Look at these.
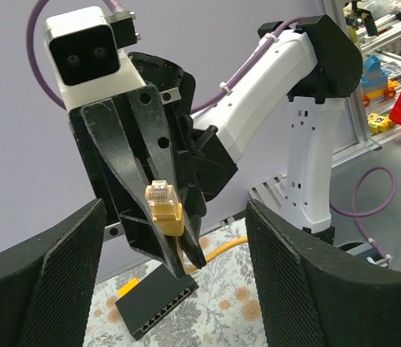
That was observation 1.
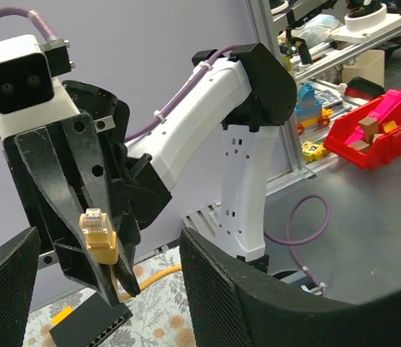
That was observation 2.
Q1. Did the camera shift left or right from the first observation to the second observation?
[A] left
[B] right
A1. [B] right

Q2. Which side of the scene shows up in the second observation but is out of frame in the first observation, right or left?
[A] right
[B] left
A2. [A] right

